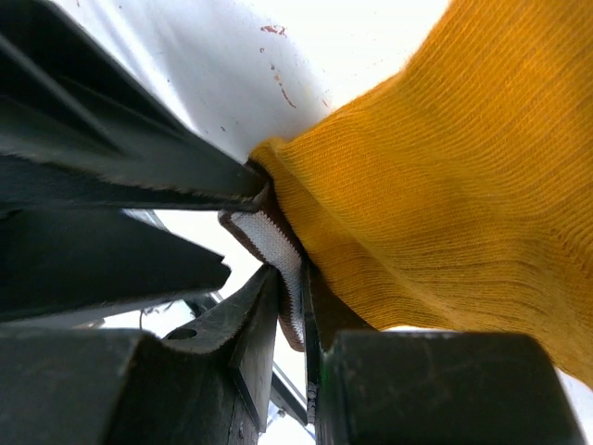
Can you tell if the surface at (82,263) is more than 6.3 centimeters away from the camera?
yes
